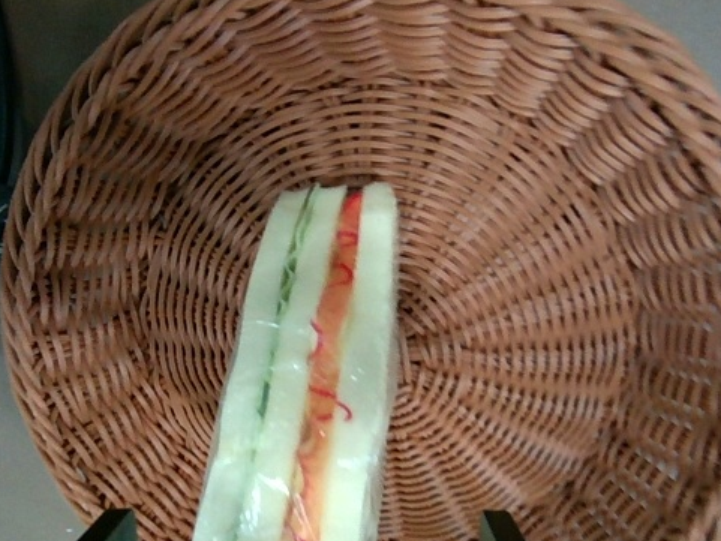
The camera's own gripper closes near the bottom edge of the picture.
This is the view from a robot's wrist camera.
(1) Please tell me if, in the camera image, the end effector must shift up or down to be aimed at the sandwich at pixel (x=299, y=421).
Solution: up
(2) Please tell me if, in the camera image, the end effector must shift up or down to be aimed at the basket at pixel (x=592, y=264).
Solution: up
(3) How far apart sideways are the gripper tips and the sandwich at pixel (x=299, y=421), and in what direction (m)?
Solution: left 0.006 meters
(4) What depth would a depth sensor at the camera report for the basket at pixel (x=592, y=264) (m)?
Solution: 0.231 meters
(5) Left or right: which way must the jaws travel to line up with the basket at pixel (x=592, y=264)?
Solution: right
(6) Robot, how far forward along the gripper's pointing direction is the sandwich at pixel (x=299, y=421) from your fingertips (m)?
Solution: 0.021 meters
